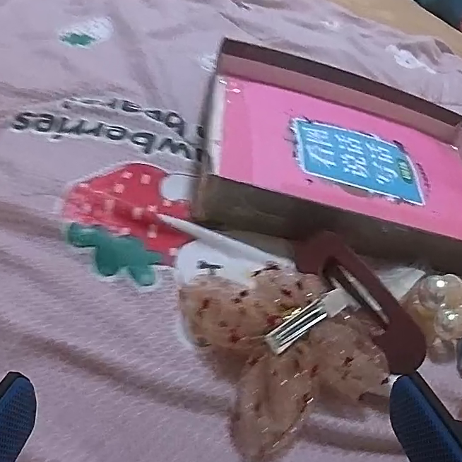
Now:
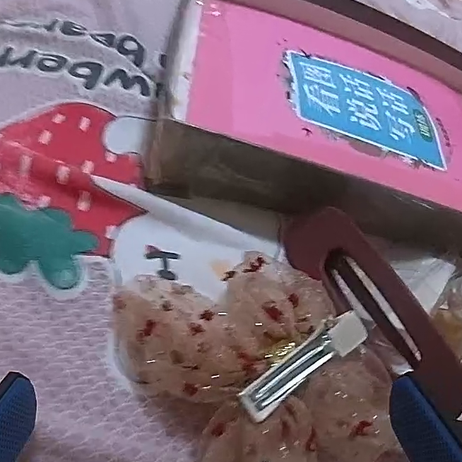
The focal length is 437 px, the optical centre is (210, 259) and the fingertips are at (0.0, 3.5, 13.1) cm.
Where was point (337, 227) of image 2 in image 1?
[331, 244]
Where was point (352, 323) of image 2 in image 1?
[338, 295]
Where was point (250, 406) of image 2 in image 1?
[272, 344]
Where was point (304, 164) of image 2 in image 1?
[308, 203]
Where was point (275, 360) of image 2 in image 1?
[287, 317]
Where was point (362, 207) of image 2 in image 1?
[351, 233]
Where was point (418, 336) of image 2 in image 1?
[392, 315]
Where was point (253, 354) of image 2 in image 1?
[273, 314]
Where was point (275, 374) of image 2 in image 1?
[287, 325]
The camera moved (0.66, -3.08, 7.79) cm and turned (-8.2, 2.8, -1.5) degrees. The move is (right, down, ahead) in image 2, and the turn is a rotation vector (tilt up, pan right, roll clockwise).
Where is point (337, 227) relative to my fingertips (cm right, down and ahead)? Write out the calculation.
In image 1: (331, 244)
Lens distortion: small
With the camera's turn undone = (331, 244) rotated by (8.2, -2.8, 1.5) degrees = (311, 184)
Disparity in y = 184 - 227 = -43 px
Pixels from centre = 184 - 259 = -75 px
Depth = (focal length × move down - pixels from centre × move ahead) / disparity = (437 × (-3.08) - (-75) × 7.79) / (-43) = (-1345.96 - (-584.25)) / (-43) = -761.71 / (-43) = 17.7 cm
Right of the camera ≈ 5.4 cm
Down from the camera ≈ -1.3 cm
From the fingertips = (right, down, depth) - fingertips = (5.4, -1.3, 17.7) - (0.0, 3.5, 13.1) = (5.4, -4.8, 4.6) cm
Between the fingers? no
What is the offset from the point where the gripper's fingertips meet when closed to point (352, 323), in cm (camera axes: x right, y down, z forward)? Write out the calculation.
In image 1: (338, 295)
Lens distortion: small
With the camera's turn undone = (338, 295) rotated by (8.2, -2.8, 1.5) degrees = (315, 235)
Disparity in y = 235 - 323 = -88 px
Pixels from centre = 235 - 259 = -24 px
Depth = (focal length × move down - pixels from centre × move ahead) / disparity = (437 × (-3.08) - (-24) × 7.79) / (-88) = (-1345.96 - (-186.96)) / (-88) = -1159 / (-88) = 13.2 cm
Right of the camera ≈ 4.5 cm
Down from the camera ≈ 2.0 cm
From the fingertips = (right, down, depth) - fingertips = (4.5, 2.0, 13.2) - (0.0, 3.5, 13.1) = (4.5, -1.5, 0.1) cm
Between the fingers? maybe
